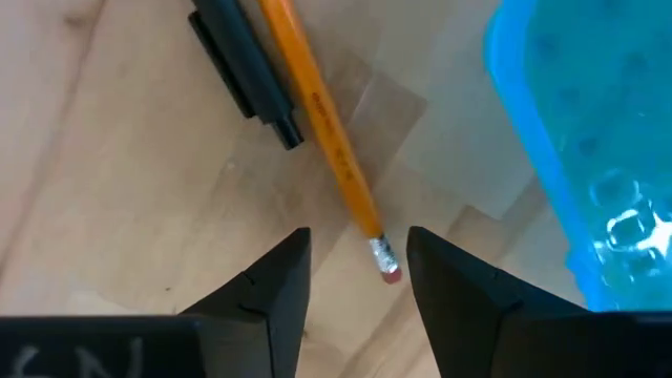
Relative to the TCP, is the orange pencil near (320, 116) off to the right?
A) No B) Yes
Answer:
A
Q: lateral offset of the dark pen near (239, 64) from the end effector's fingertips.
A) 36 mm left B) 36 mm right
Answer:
A
